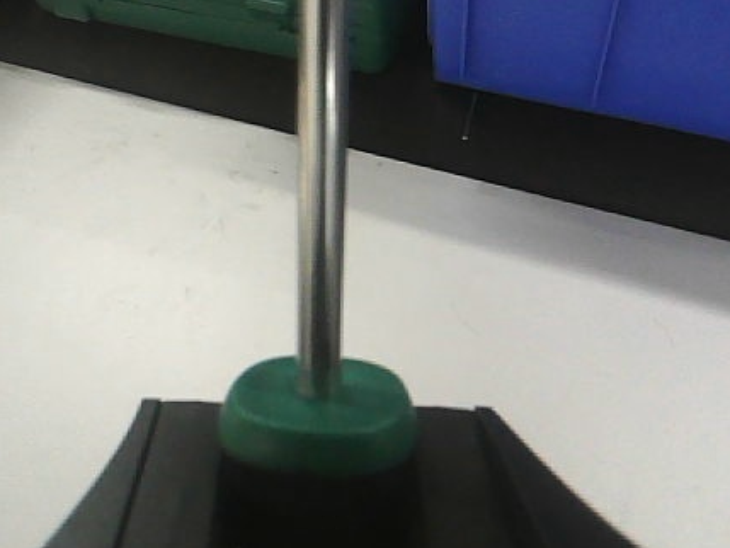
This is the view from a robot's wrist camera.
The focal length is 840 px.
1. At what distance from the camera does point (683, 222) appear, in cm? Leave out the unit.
63.6
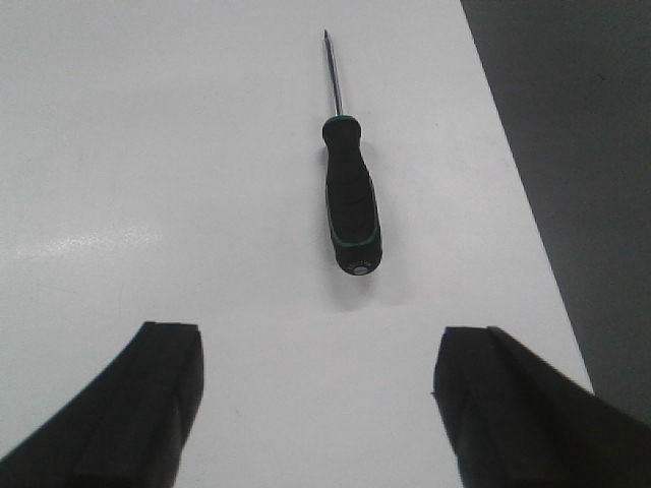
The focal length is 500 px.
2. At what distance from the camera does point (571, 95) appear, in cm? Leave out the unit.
143.3
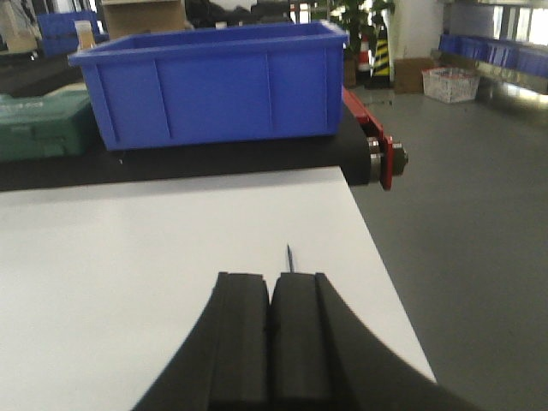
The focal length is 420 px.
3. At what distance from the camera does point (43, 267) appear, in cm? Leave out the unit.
54.0
